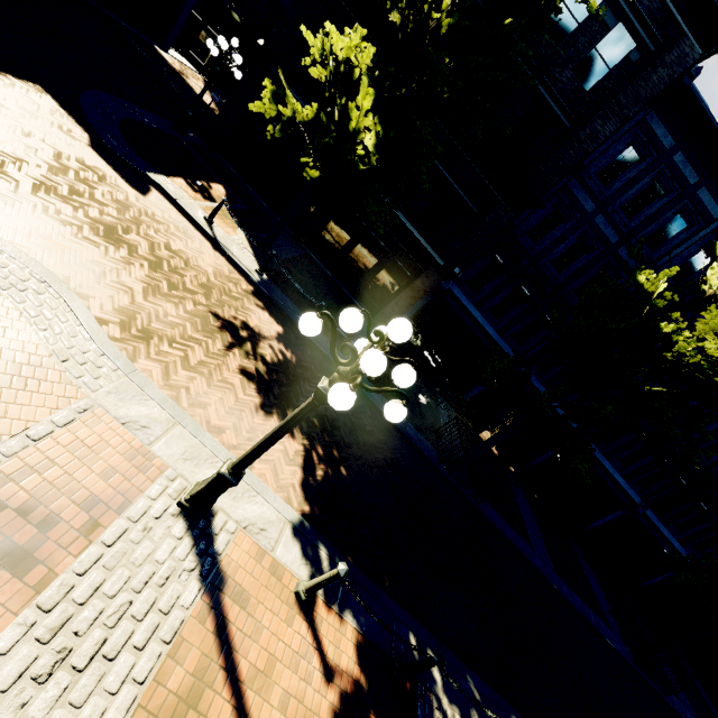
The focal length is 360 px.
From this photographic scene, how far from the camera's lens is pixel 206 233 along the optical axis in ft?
32.6

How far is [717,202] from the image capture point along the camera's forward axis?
13.2 m

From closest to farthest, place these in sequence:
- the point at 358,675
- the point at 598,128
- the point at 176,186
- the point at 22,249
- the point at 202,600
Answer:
the point at 202,600
the point at 358,675
the point at 22,249
the point at 176,186
the point at 598,128

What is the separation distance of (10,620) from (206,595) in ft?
5.70

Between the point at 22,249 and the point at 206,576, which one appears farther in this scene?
the point at 22,249

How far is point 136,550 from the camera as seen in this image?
3.91 m

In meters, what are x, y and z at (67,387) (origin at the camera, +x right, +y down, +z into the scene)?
(-3.64, 0.36, 4.48)

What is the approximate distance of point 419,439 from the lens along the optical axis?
38.5ft

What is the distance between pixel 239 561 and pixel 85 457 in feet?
7.44

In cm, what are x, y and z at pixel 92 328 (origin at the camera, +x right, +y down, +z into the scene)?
(-391, -45, 527)

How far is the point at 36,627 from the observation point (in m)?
3.02

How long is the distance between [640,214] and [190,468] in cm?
1740

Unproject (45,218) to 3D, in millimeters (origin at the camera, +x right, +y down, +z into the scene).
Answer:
(-5346, -2401, 6121)

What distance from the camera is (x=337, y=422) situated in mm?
8922

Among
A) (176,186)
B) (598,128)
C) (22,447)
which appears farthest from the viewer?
(598,128)

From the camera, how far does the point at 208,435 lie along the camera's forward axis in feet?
18.2

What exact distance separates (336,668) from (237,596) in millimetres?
1720

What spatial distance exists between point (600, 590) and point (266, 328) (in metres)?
18.8

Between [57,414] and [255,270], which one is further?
[255,270]

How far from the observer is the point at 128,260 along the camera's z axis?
6992 mm

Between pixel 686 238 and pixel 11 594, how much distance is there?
20094 millimetres

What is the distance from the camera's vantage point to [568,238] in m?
14.4

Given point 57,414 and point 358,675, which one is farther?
point 358,675
